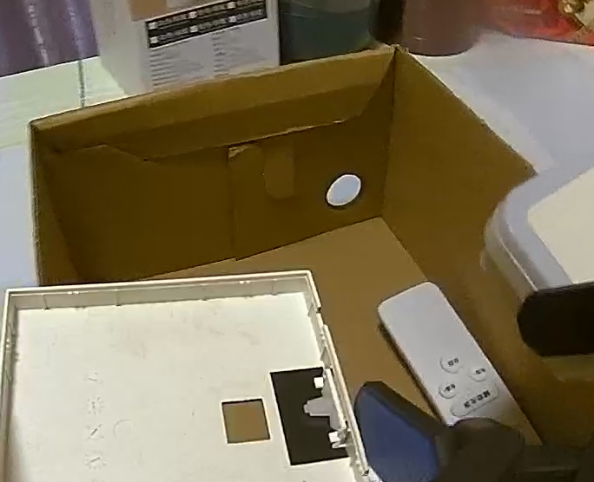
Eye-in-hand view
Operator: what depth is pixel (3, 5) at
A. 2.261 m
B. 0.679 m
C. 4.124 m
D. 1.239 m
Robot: D.
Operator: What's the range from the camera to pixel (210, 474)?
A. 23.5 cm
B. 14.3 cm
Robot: B.
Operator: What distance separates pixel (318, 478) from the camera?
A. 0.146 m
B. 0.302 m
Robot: A.
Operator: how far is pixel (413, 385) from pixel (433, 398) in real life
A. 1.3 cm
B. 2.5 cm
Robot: B.
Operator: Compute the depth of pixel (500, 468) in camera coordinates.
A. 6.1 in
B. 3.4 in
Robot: B.
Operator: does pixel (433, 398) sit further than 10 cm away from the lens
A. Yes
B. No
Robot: A.
